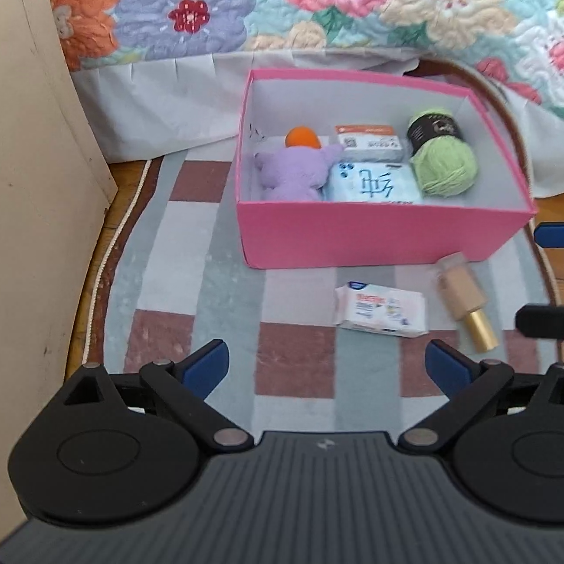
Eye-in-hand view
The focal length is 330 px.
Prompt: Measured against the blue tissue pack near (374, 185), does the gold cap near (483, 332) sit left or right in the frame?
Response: right

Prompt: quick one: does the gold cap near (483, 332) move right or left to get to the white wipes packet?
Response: left

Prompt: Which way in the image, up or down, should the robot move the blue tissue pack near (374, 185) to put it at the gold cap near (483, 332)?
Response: down

